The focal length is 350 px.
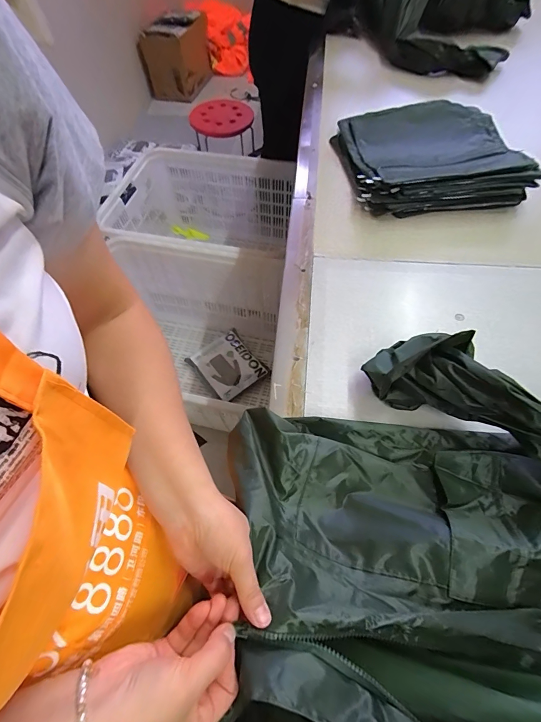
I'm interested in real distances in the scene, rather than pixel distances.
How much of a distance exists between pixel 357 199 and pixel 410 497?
1.844 feet

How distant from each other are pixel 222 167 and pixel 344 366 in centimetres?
142.8

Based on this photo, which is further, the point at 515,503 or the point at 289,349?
the point at 289,349

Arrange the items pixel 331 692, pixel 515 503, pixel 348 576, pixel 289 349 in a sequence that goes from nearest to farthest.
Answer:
pixel 331 692 → pixel 348 576 → pixel 515 503 → pixel 289 349

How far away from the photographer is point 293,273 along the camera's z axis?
610 mm

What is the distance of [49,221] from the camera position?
0.19m

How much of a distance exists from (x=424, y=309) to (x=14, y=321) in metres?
0.54

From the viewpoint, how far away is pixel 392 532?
1.167 feet

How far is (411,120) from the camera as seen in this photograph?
79.8 cm

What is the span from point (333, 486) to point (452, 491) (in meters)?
0.14

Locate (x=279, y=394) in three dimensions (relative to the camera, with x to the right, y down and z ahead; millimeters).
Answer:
(13, 48, 493)

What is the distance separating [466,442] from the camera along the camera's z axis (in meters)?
0.43

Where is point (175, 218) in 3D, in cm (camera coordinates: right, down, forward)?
(-48.6, -72.6, 179.6)

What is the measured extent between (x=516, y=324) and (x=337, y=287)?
0.28 m

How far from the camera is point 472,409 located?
0.40 metres

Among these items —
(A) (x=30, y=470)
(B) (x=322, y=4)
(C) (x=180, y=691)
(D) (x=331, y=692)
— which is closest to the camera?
(A) (x=30, y=470)

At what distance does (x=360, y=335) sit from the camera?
54.0 cm

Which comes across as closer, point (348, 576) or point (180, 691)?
point (180, 691)

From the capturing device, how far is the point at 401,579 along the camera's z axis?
331 mm

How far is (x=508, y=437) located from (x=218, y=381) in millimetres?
1036

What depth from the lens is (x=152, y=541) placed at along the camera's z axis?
30.8cm

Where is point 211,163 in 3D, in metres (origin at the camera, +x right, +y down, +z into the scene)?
(-0.267, -0.894, 1.601)
